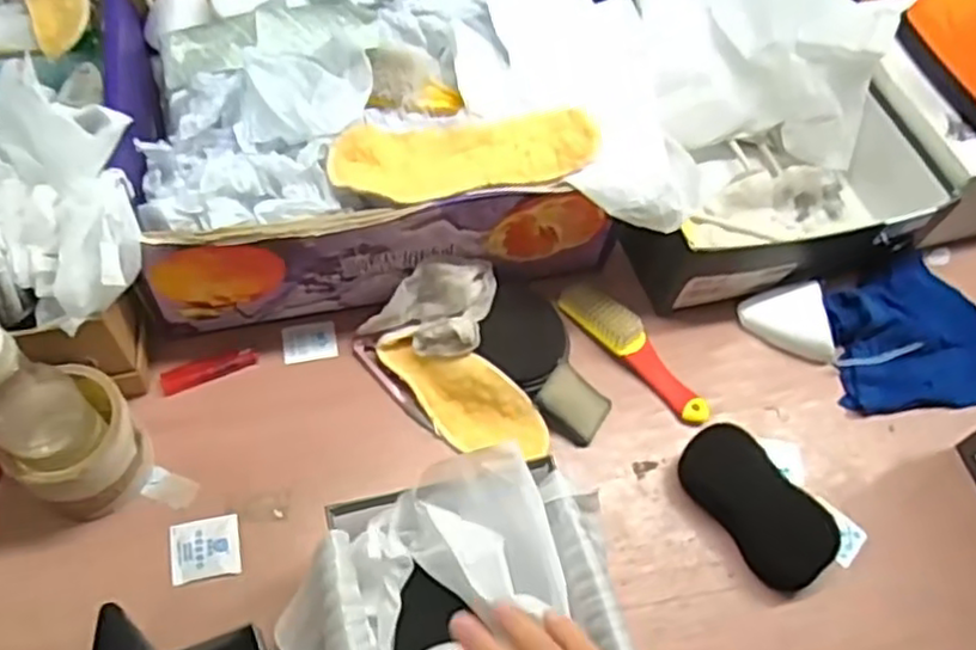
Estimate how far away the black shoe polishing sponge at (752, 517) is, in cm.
62.0
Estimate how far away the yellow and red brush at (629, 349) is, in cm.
68.2
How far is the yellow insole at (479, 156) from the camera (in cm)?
60.5
